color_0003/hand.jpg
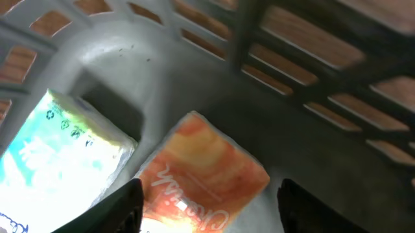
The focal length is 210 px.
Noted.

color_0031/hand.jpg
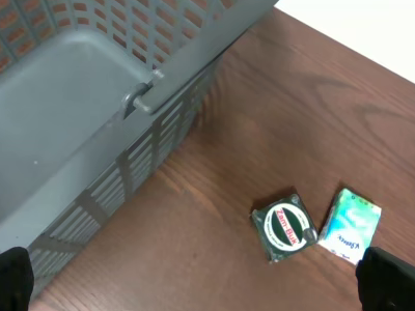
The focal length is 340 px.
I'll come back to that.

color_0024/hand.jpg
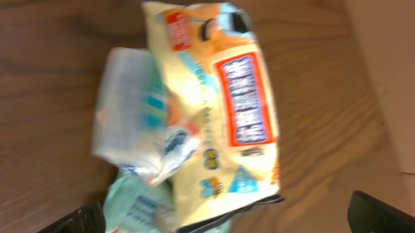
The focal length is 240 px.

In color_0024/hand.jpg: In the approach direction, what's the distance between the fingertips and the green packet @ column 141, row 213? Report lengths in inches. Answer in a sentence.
The forward distance from the fingertips along the gripper's axis to the green packet @ column 141, row 213 is 2.7 inches.
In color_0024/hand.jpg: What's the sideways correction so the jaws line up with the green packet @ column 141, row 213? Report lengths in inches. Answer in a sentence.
Measured left/right from the fingertips, the green packet @ column 141, row 213 sits 2.4 inches to the left.
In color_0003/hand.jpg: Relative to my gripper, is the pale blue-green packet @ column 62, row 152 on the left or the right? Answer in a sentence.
In the photo, the pale blue-green packet @ column 62, row 152 is found to the left of the gripper.
